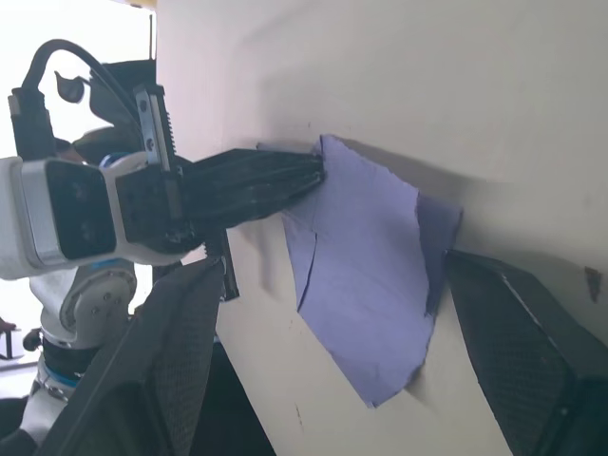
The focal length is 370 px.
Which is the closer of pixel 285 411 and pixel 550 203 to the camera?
pixel 550 203

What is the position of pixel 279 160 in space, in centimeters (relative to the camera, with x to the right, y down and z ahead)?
(-1.0, -2.8, 15.9)

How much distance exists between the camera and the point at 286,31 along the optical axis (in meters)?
0.195

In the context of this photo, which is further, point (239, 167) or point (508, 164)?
point (239, 167)

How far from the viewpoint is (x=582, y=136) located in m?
0.079

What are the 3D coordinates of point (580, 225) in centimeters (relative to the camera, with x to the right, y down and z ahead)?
(6.1, 0.0, 8.0)

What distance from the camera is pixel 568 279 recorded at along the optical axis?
82 millimetres

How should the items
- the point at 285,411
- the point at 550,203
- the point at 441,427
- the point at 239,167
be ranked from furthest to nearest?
the point at 285,411 > the point at 239,167 > the point at 441,427 > the point at 550,203

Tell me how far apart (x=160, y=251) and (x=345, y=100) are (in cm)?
11.5

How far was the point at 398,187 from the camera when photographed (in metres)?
0.116

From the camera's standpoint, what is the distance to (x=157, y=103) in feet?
0.550

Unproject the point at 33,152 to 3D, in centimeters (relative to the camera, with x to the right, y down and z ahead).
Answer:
(-10.7, -2.9, 14.5)

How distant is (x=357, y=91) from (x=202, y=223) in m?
0.089

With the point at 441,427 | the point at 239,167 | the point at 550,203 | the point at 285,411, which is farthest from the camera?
the point at 285,411

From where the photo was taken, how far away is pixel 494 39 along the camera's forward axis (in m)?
0.094

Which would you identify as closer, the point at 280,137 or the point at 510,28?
the point at 510,28

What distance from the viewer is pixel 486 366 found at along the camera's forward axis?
76 mm

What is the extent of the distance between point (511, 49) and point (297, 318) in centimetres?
14.8

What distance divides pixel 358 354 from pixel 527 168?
0.280 ft

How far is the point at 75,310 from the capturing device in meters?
0.253

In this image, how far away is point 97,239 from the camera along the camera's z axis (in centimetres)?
15.8

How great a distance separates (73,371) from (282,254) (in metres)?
0.205
